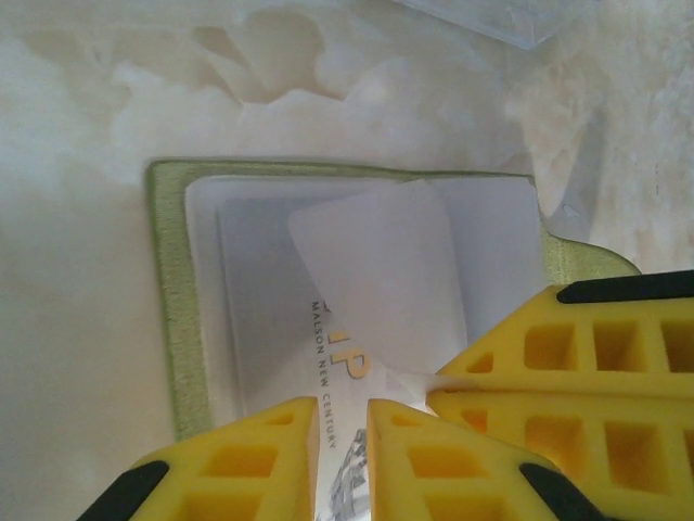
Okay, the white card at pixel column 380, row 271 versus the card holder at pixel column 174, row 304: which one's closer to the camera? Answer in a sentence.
Looking at the white card at pixel column 380, row 271 and the card holder at pixel column 174, row 304, the camera sits closer to the card holder.

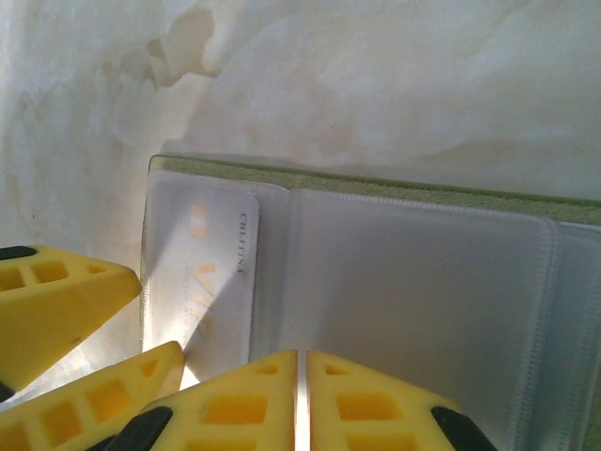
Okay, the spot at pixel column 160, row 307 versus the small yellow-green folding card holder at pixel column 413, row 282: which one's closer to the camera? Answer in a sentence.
Looking at the spot at pixel column 160, row 307 and the small yellow-green folding card holder at pixel column 413, row 282, the camera sits closer to the small yellow-green folding card holder at pixel column 413, row 282.

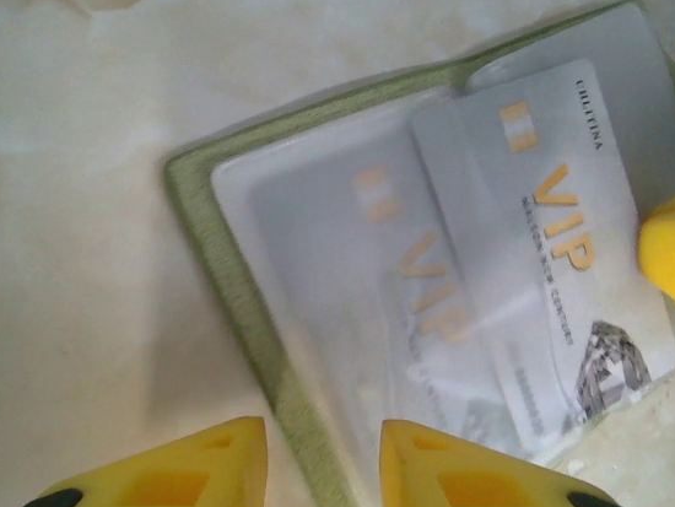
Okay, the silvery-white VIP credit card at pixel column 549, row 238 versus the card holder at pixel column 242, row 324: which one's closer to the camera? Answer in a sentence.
Looking at the silvery-white VIP credit card at pixel column 549, row 238 and the card holder at pixel column 242, row 324, the camera sits closer to the card holder.

